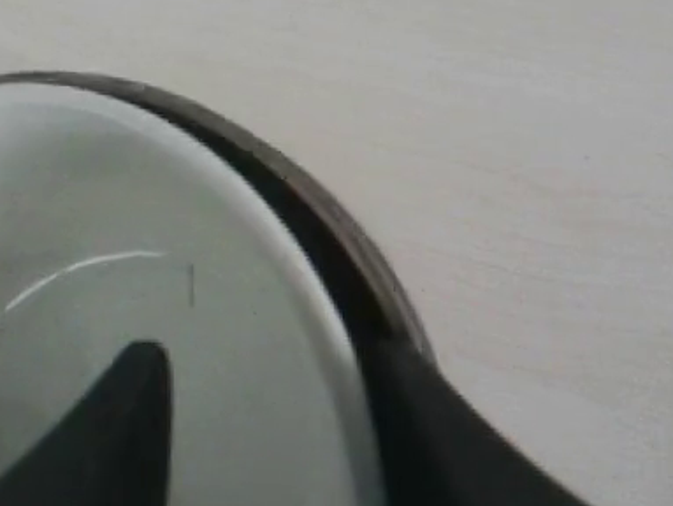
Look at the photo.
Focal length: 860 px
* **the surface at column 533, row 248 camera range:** 0.21 m
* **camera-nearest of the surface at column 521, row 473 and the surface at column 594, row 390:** the surface at column 521, row 473
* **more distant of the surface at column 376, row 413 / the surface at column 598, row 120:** the surface at column 598, row 120
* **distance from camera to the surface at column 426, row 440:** 0.09 m
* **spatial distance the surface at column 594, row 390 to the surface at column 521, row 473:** 0.12 m
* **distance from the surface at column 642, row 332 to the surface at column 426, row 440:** 0.12 m
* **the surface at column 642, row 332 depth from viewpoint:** 0.20 m
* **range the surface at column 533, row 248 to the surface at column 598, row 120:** 0.03 m
